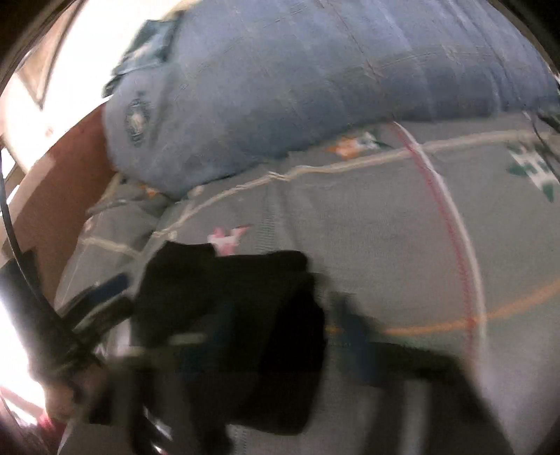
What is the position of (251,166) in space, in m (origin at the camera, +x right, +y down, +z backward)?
(-0.069, -0.153, -0.426)

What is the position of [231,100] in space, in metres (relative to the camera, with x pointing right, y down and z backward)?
(-0.103, -0.267, -0.341)

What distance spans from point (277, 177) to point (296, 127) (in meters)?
0.125

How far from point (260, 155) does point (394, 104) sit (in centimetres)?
27.3

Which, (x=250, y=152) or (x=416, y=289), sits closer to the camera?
(x=416, y=289)

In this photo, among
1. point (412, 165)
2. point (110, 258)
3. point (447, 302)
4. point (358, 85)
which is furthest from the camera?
point (110, 258)

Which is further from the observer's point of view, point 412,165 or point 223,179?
point 223,179

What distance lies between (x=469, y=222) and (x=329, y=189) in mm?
154

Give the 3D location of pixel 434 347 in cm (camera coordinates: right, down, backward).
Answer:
(9.6, 6.9, -10.1)

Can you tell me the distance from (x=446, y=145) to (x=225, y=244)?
30.9 centimetres

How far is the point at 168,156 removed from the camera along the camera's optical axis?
0.454 metres

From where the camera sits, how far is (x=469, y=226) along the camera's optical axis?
0.127 metres

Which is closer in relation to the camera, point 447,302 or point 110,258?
point 447,302

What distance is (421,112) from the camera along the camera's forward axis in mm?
261

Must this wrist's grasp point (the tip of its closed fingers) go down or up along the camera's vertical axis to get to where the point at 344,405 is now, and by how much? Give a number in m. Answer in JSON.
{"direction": "down", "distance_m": 0.072}

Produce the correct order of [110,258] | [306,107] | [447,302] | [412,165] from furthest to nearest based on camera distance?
[110,258] > [306,107] > [412,165] > [447,302]

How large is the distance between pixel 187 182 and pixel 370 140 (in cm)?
43.0

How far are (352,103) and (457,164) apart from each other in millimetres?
209

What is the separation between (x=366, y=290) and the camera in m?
0.150

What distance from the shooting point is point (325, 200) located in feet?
0.748

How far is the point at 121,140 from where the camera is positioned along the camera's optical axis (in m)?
0.470

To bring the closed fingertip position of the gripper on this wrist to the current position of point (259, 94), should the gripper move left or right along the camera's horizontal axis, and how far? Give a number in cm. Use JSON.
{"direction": "left", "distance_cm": 4.7}

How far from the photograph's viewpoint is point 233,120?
14.33 inches

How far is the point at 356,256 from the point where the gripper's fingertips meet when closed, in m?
0.075

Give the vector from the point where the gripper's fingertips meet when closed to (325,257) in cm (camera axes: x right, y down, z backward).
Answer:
(3.4, -2.2, -5.5)

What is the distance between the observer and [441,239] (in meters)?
0.137

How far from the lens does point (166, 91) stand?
1.157 ft
